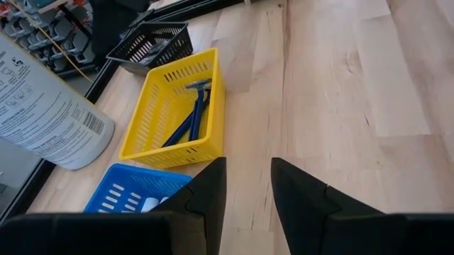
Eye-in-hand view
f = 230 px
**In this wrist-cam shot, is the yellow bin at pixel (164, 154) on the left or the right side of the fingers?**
left

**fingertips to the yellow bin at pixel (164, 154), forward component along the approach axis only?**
12 centimeters

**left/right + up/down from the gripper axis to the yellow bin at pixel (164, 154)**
left 8 centimeters, down 5 centimeters

